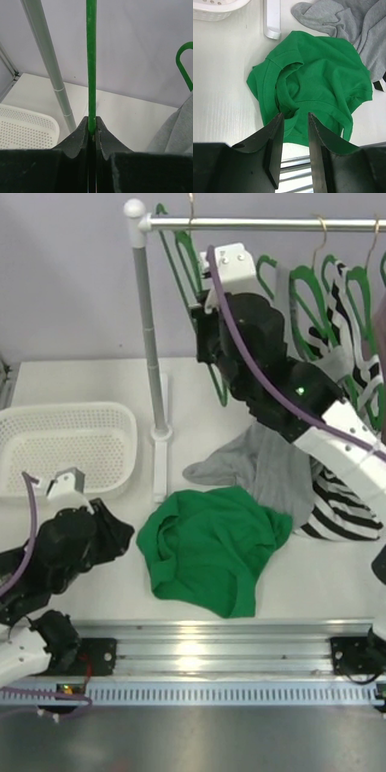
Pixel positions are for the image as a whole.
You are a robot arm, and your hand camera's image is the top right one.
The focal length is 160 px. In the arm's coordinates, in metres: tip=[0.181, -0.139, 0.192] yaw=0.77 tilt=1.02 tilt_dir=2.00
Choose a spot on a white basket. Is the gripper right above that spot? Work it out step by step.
White basket: pixel (200, 8)
Where the gripper would land: (252, 112)
Gap right in the picture ~ -0.088 m
Gap up in the picture ~ 0.136 m
Picture right, in the arm's axes = (cos(yaw), sin(yaw)) = (cos(0.77), sin(0.77)) = (0.718, 0.696)
Picture up, in the arm's axes = (-sin(yaw), cos(yaw)) = (-0.696, 0.718)
Move = gap right * picture right + gap up * picture up = -0.088 * (0.718, 0.696) + 0.136 * (-0.696, 0.718) = (-0.158, 0.036) m
New position = tip + move = (0.181, -0.139) + (-0.158, 0.036) = (0.023, -0.103) m
Length of the move = sqrt((-0.158)**2 + 0.036**2) = 0.162 m
Lined up (within 0.02 m)? 0.162 >= 0.02, so no
